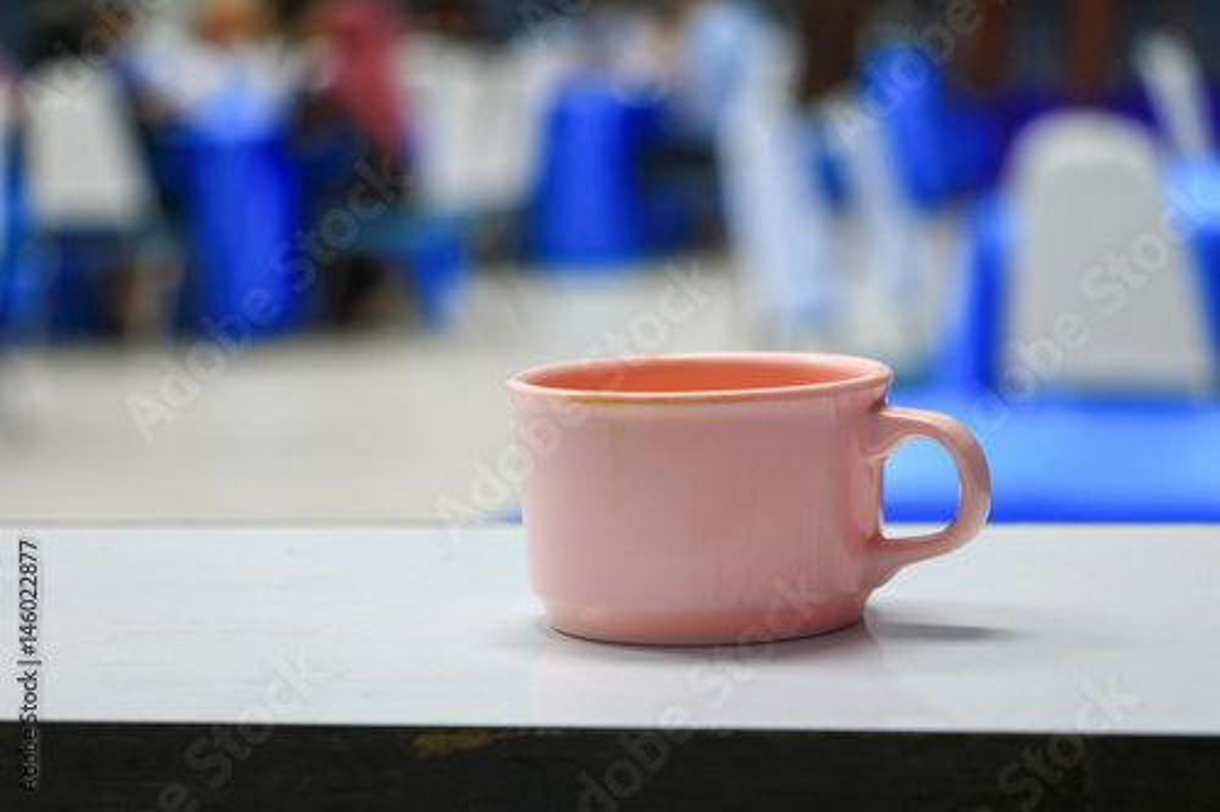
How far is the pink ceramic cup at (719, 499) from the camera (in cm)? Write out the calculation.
Opposite edges: (521, 508), (990, 484)
True size: about 13.0 cm
Size in the image = sqrt((990 - 521)^2 + (508 - 484)^2) = 470 px
Focal length: about 3360 px
Depth = focal length * true size / size in the image = 3360 * 13.0 / 470 = 92.9 cm
